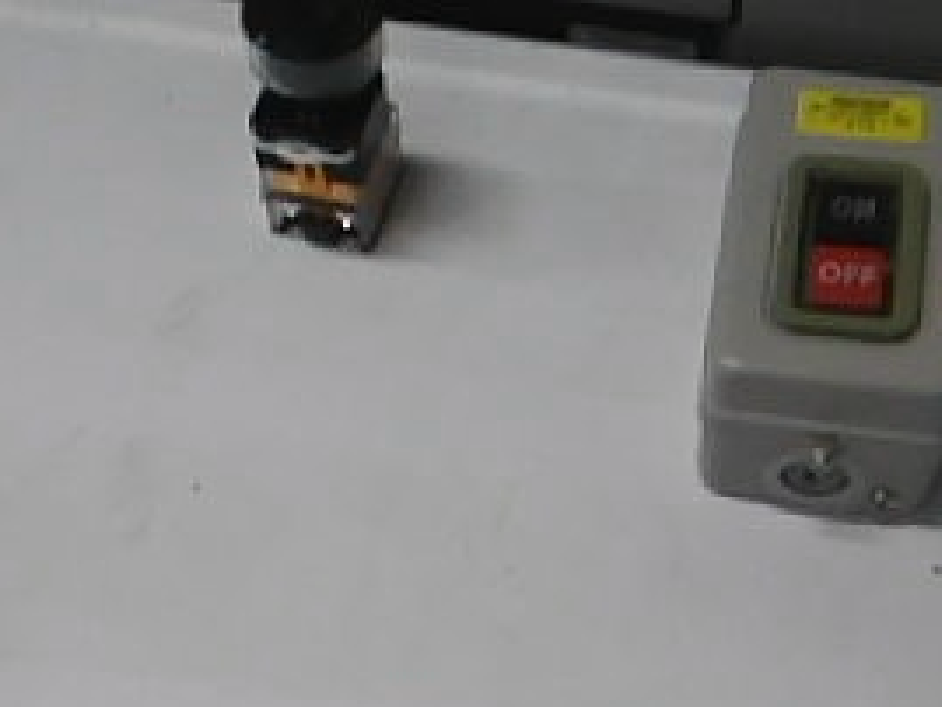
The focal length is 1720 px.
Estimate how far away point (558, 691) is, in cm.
39.5
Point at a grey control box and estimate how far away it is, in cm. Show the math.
Position in the image: (838, 302)
Edges: (819, 511), (867, 80)
Size in the image = √((867 − 819)² + (511 − 80)²) = 434 px
Physical size ≈ 10.8 cm
Depth = focal length × physical size ÷ size in the image = 1720 × 10.8 ÷ 434 = 42.8 cm
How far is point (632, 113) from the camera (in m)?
0.497
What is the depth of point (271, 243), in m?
0.469
